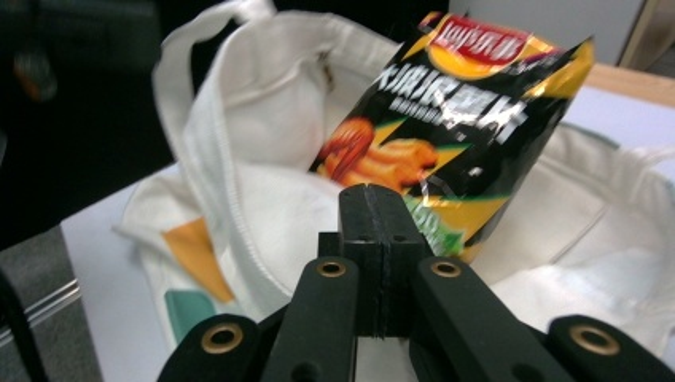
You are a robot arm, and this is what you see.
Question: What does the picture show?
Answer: A black gripper points toward an open white cloth bag on a table, with a black and yellow Lay's chip bag sticking out of it.

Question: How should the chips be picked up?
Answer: Grip the packet gently by its edge so the chips inside don't get crushed.

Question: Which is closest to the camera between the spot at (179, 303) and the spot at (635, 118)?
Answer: spot at (179, 303)

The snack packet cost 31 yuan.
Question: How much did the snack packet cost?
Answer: 31 yuan.

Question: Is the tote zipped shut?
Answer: No, it is open.

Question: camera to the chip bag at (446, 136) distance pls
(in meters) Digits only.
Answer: 0.201

